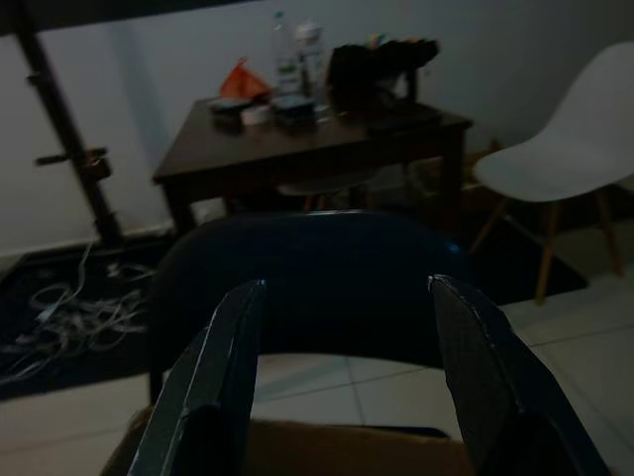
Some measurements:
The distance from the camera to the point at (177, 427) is 6 cm.
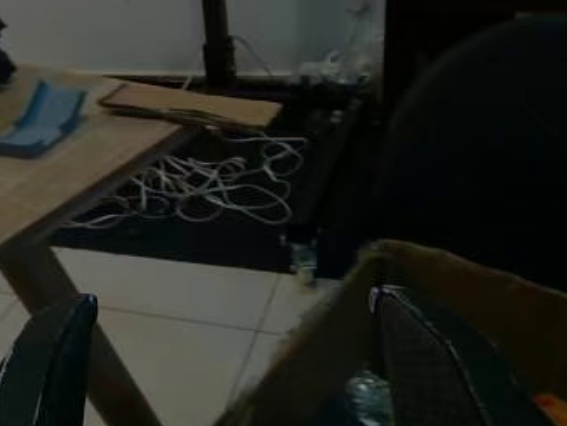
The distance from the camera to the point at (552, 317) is 55 cm.
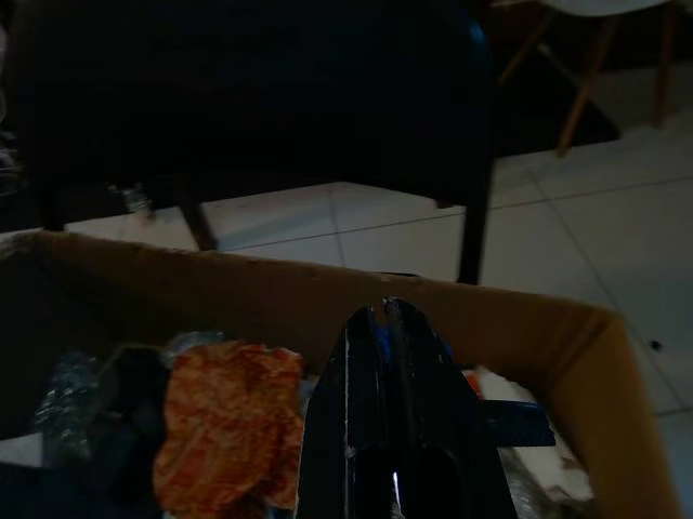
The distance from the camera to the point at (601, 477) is 27 cm.
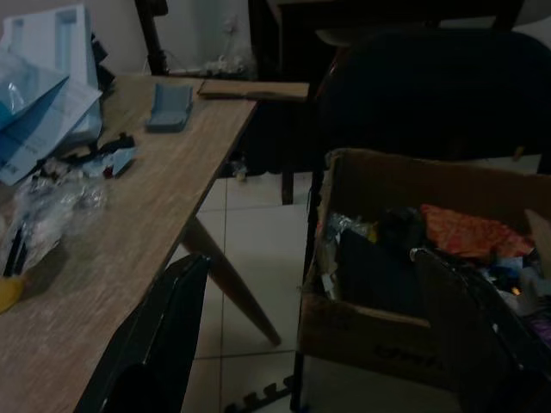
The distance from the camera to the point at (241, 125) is 41 cm.
